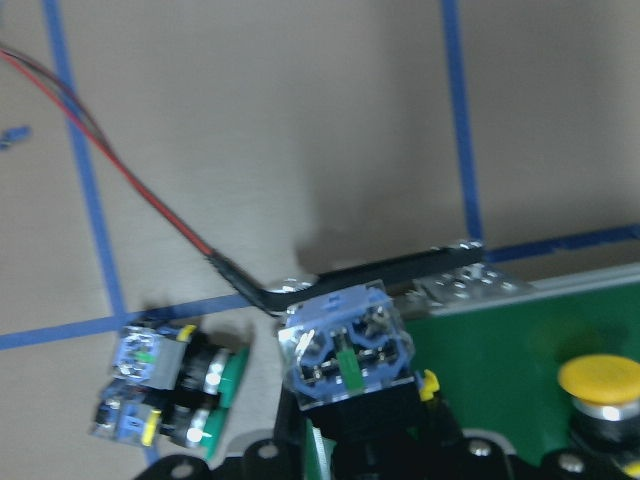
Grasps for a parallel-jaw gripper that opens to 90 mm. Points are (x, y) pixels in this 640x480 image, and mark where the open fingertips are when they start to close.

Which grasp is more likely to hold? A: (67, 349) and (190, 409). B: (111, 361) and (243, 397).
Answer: B

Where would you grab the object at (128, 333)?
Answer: [[109, 365], [243, 392]]

